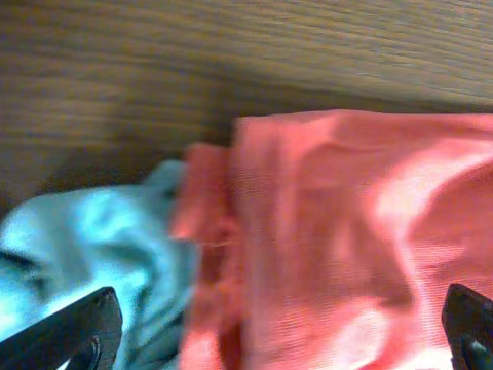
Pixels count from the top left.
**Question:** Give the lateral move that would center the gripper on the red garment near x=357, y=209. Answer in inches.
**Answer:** Right by 1.2 in

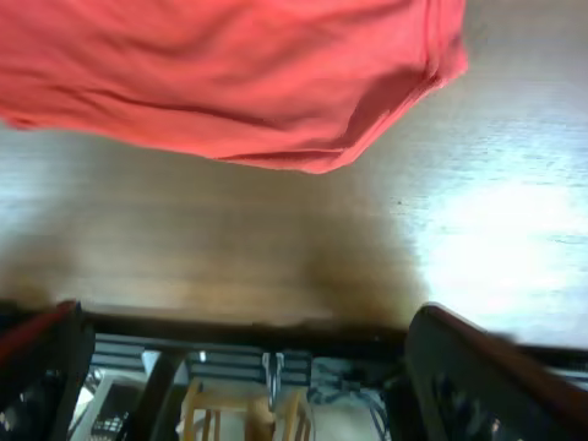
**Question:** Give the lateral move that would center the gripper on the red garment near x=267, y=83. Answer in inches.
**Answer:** Right by 0.5 in

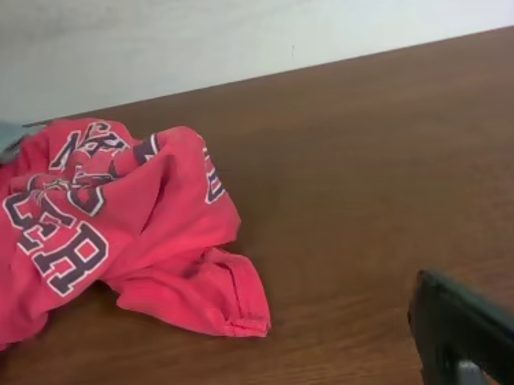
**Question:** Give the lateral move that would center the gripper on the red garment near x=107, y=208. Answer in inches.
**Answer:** Left by 2.3 in

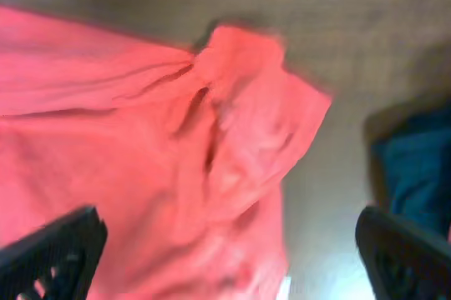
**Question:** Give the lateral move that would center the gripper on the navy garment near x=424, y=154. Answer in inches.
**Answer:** Right by 7.4 in

